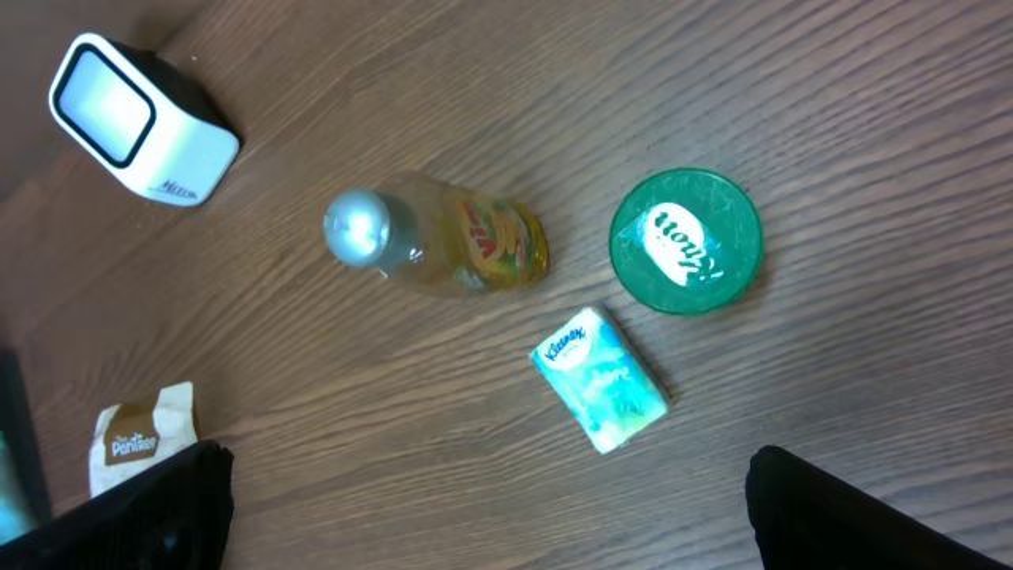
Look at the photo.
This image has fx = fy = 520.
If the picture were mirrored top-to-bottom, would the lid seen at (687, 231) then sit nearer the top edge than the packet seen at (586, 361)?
no
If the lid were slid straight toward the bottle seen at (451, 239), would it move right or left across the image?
left
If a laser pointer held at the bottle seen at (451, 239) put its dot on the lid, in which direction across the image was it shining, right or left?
right
